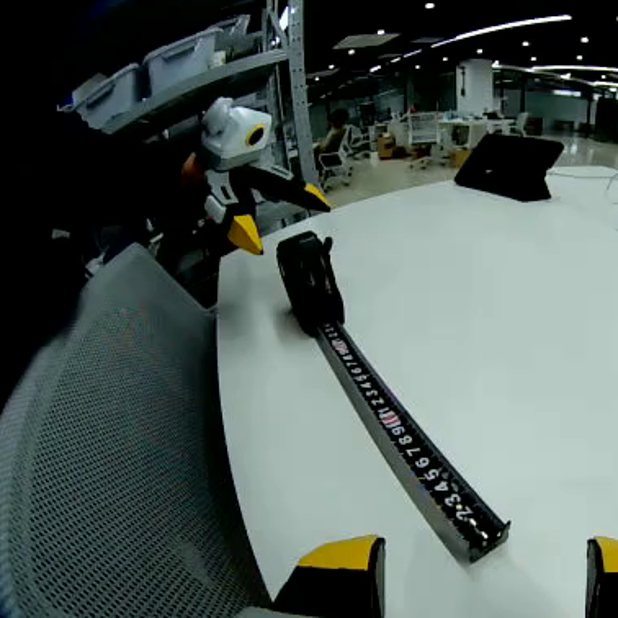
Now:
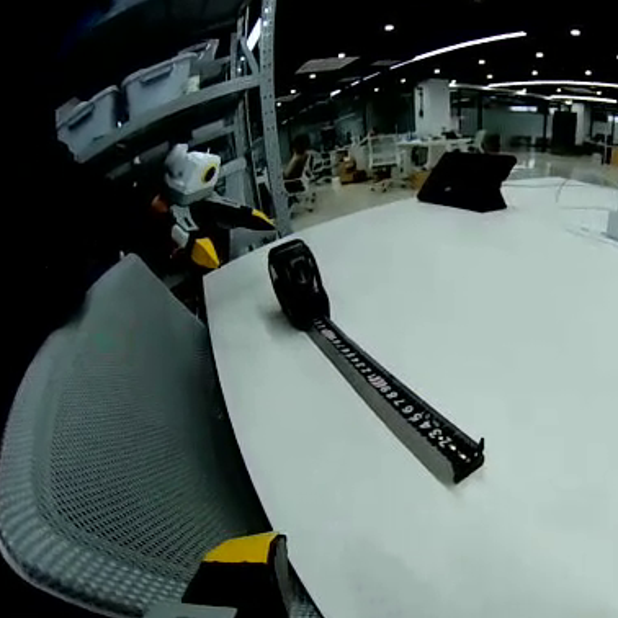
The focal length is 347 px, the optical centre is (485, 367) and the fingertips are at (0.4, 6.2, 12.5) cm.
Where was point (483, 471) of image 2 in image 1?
[503, 547]
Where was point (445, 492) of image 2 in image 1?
[457, 569]
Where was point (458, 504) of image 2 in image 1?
[471, 585]
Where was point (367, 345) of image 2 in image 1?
[379, 366]
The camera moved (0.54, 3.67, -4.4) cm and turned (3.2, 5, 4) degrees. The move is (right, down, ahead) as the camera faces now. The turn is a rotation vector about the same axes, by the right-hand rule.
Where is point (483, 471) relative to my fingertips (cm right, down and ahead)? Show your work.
Match in image 1: (503, 547)
Lens distortion: too large to triangulate
Estimated depth ≈ 20.1 cm
Right of the camera ≈ -0.1 cm
Down from the camera ≈ 6.2 cm
Offset = (right, down, depth) − fingertips = (-0.1, 6.2, 20.1) − (0.4, 6.2, 12.5) = (-0.5, 0.0, 7.6) cm
Would the fingertips close on that exact spot? no
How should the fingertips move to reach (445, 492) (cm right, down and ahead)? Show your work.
Match in image 1: (457, 569)
Lens distortion: too large to triangulate
Estimated depth ≈ 19.0 cm
Right of the camera ≈ -2.3 cm
Down from the camera ≈ 7.2 cm
Offset = (right, down, depth) − fingertips = (-2.3, 7.2, 19.0) − (0.4, 6.2, 12.5) = (-2.7, 1.0, 6.5) cm
Would the fingertips close on that exact spot? no
